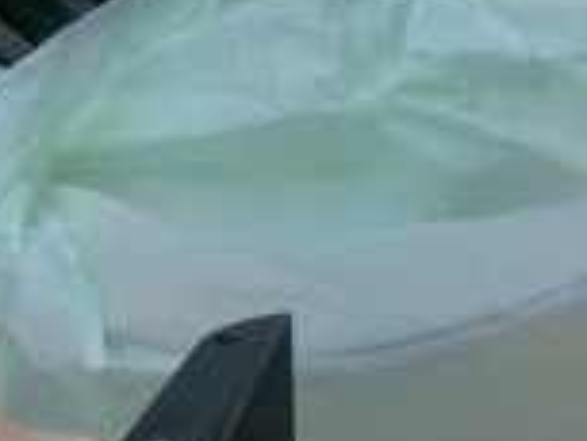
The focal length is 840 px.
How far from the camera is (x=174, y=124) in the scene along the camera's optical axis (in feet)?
0.574

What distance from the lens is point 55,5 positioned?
299mm

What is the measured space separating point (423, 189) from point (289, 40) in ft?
0.135

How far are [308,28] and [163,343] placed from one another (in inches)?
2.92

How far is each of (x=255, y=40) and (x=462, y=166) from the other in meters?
0.050

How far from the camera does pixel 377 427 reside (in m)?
0.125

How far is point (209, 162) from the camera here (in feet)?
0.567

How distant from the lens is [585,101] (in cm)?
15.4

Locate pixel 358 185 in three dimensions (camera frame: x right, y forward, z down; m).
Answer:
(0.014, 0.168, -0.007)

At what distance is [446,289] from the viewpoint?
119 mm

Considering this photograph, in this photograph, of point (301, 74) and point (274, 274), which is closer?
point (274, 274)

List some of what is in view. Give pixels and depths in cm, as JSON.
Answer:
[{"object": "bag", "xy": [435, 178], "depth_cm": 16.3}]

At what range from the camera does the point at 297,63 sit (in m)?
0.173

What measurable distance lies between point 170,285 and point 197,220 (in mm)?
35

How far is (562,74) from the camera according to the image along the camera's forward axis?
0.158 meters

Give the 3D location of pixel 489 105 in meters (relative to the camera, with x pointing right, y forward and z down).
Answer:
(0.038, 0.162, -0.022)
